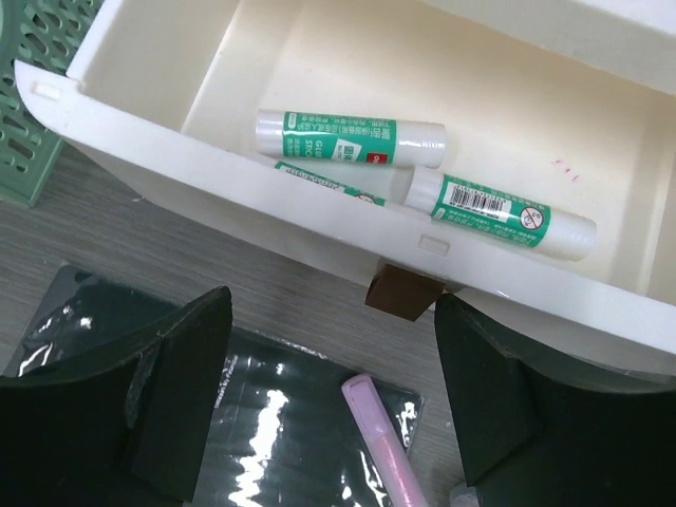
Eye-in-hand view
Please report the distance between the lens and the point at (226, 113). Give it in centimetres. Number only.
19.6

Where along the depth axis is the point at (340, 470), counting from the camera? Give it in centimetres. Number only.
31.0

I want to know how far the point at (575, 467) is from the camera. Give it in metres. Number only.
0.064

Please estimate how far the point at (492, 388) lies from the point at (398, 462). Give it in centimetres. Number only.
23.9

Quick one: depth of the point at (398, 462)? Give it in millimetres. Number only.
300

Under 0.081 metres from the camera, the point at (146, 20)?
no

